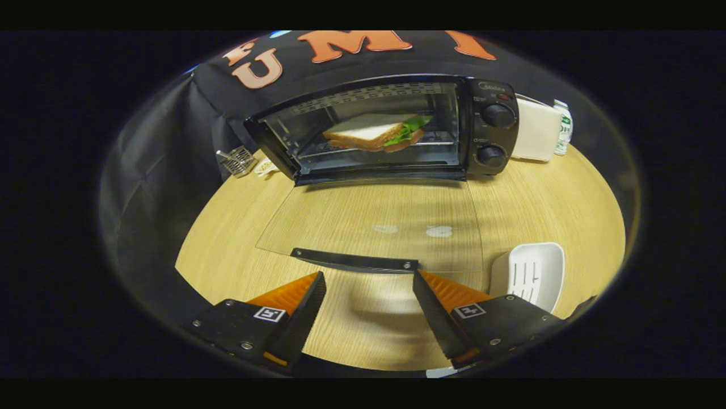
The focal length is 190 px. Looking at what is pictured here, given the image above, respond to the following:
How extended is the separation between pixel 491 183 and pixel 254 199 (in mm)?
493

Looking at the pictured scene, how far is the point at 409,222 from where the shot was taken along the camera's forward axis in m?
0.244

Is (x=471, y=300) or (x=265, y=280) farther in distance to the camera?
(x=265, y=280)

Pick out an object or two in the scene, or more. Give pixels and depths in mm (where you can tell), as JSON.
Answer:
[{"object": "round wooden table", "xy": [556, 187]}, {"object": "bottle", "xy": [562, 126]}, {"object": "black toaster oven", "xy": [385, 133], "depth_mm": 203}, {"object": "white slotted dish", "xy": [530, 273]}, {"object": "small wire rack", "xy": [237, 161]}]

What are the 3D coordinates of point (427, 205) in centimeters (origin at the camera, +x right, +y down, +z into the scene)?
(8.2, -1.1, 24.9)

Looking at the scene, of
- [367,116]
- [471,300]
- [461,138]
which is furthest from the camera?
[367,116]

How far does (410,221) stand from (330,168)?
0.166 metres

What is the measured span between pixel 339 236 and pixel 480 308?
0.218 metres

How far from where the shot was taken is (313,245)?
266 millimetres

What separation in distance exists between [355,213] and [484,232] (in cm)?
18.6

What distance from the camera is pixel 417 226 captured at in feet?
0.779

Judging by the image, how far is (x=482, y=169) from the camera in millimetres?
209

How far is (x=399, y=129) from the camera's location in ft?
0.680

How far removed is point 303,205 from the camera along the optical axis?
0.323m

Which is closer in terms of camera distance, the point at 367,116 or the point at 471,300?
the point at 471,300

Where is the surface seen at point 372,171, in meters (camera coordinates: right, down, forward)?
(0.007, -0.070, 0.278)

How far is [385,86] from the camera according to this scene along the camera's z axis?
0.159m

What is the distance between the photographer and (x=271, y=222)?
32.6cm
